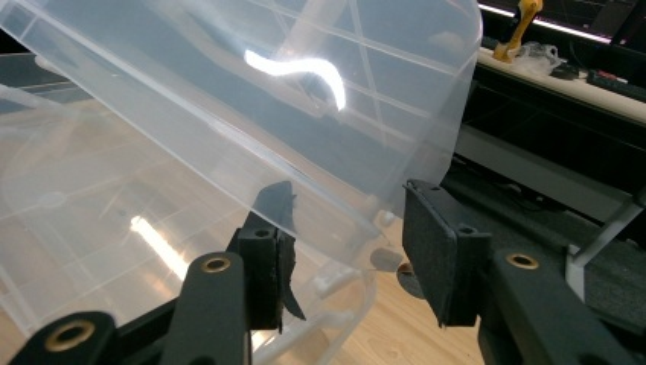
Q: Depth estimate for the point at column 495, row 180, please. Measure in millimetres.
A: 1882 millimetres
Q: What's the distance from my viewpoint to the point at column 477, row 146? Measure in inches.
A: 60.0 inches
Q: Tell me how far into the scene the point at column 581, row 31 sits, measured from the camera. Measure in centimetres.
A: 115.2 centimetres
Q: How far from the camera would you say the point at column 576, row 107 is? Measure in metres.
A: 0.838 metres
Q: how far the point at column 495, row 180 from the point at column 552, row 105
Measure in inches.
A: 43.8 inches
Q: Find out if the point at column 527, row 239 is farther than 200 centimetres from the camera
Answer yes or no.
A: no
